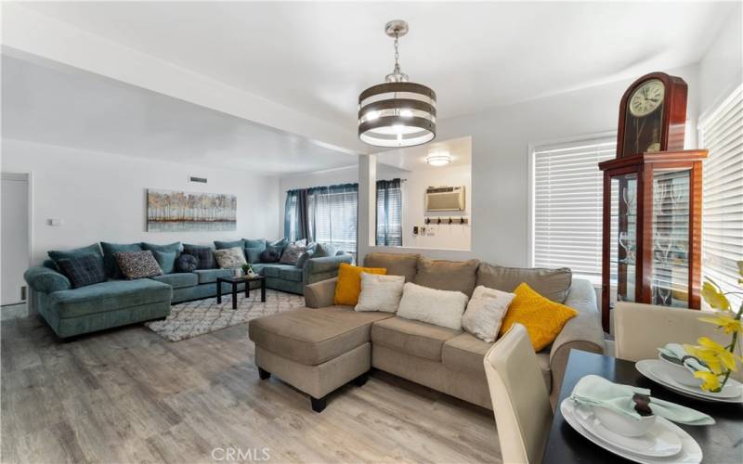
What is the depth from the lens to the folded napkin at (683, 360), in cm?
116.3
